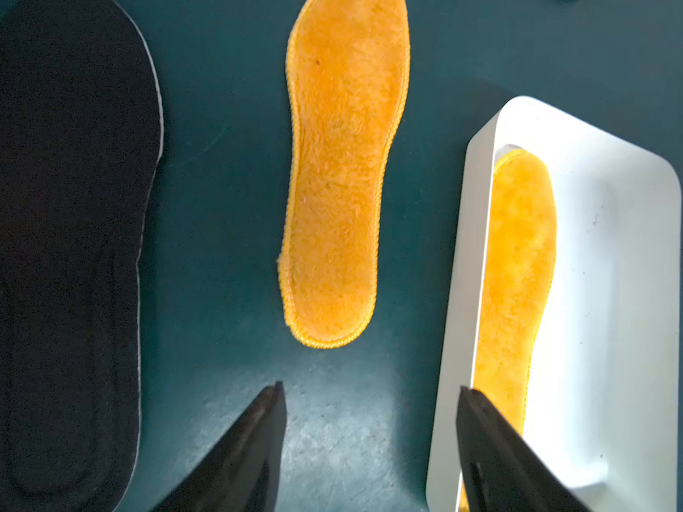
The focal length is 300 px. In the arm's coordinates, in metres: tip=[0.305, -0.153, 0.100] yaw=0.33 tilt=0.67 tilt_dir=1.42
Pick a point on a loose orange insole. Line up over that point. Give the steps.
Loose orange insole: pixel (343, 162)
Spot straight below the gripper: (324, 347)
Gap right in the picture ≈ 0.008 m
Gap up in the picture ≈ 0.102 m
Picture right, in the arm's axes = (cos(yaw), sin(yaw)) = (cos(0.33), sin(0.33)) = (0.946, 0.324)
Picture up, in the arm's axes = (-sin(yaw), cos(yaw)) = (-0.324, 0.946)
Move = gap right × picture right + gap up × picture up = 0.008 × (0.946, 0.324) + 0.102 × (-0.324, 0.946) = (-0.025, 0.099) m
Goal = tip + move = (0.305, -0.153) + (-0.025, 0.099) = (0.280, -0.054) m
Distance to move = √((-0.025)² + 0.099²) = 0.102 m
Lined up before the move (within 0.02 m)? 0.102 ≥ 0.02, so no
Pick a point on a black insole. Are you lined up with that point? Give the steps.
Black insole: pixel (50, 255)
Spot straight below the gripper: (324, 347)
Gap right in the picture ≈ -0.126 m
Gap up in the picture ≈ 0.048 m
Picture right, in the arm's axes = (cos(yaw), sin(yaw)) = (cos(0.33), sin(0.33)) = (0.946, 0.324)
Picture up, in the arm's axes = (-sin(yaw), cos(yaw)) = (-0.324, 0.946)
Move = gap right × picture right + gap up × picture up = -0.126 × (0.946, 0.324) + 0.048 × (-0.324, 0.946) = (-0.135, 0.005) m
Goal = tip + move = (0.305, -0.153) + (-0.135, 0.005) = (0.170, -0.148) m
Distance to move = √((-0.135)² + 0.005²) = 0.135 m
Lined up (within 0.02 m)? 0.135 ≥ 0.02, so no
